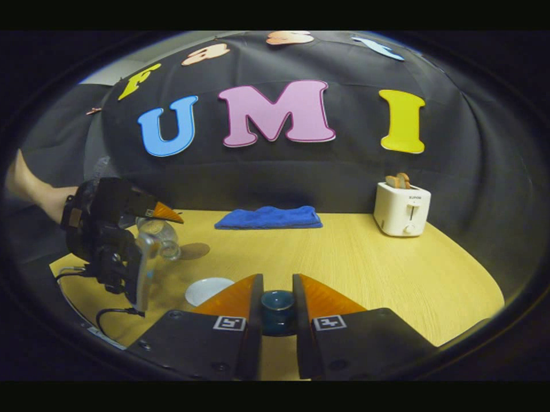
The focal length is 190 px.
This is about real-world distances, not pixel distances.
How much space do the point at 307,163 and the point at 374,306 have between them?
1.722ft

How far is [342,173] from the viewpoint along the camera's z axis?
600 millimetres

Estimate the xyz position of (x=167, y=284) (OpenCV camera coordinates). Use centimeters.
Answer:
(-23.8, 19.4, 31.6)

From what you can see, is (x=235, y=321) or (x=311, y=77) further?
(x=311, y=77)

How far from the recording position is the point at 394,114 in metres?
0.453

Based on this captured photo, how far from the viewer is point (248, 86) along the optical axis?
0.534 m

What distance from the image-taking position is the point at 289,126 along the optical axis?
1.841 ft

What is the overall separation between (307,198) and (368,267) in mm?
388

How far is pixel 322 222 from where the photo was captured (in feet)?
2.032

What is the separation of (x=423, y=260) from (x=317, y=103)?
0.613 meters

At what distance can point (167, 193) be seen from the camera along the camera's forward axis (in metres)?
0.776

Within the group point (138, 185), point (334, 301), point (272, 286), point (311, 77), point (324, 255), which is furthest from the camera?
point (138, 185)

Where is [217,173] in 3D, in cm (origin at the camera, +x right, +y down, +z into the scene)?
(-22.6, -14.7, 68.3)

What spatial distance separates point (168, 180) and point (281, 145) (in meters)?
0.544

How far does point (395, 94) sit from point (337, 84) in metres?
0.218

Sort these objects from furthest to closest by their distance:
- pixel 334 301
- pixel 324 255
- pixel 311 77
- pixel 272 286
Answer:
pixel 311 77 > pixel 324 255 > pixel 272 286 > pixel 334 301

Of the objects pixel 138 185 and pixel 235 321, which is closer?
pixel 235 321

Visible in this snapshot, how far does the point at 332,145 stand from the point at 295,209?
0.992 feet

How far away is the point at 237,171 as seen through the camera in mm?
667

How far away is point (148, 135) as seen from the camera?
64.4 cm

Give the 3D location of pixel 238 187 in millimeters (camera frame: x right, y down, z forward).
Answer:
(-142, -80, 702)

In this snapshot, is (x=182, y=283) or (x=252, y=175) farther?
(x=252, y=175)

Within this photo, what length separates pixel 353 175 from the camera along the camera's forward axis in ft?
1.951
